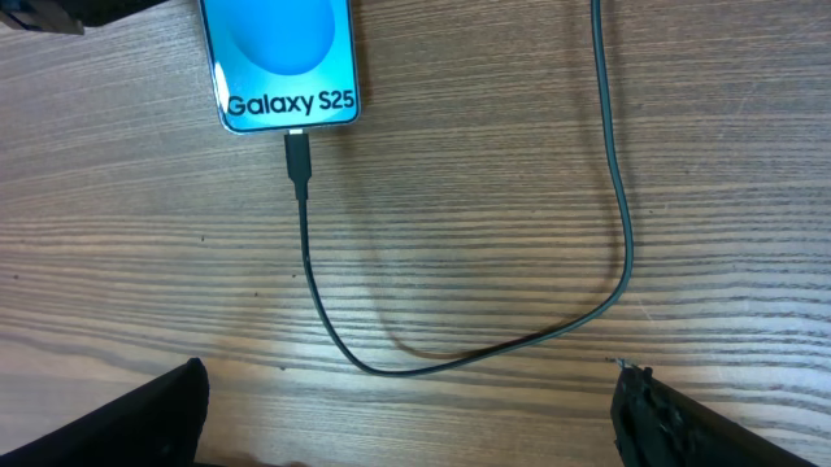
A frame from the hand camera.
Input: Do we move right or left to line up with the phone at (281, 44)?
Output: left
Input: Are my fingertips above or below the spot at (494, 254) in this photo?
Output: below
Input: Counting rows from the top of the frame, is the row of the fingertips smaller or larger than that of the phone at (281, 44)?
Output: larger
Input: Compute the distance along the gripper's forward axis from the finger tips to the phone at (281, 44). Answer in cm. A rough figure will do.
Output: 16
